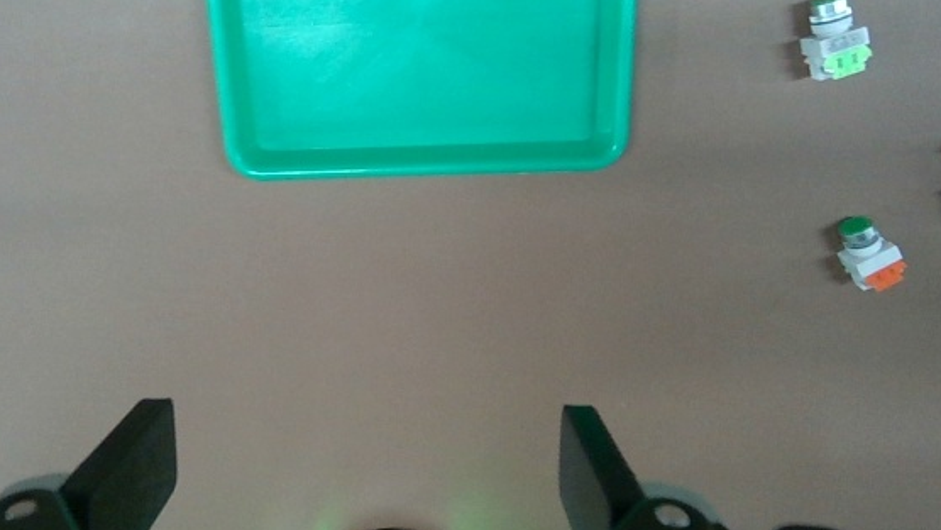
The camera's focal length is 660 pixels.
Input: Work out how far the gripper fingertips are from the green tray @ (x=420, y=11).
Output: 0.431 meters
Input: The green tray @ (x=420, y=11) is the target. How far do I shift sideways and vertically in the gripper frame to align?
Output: right: 0.018 meters / up: 0.180 meters
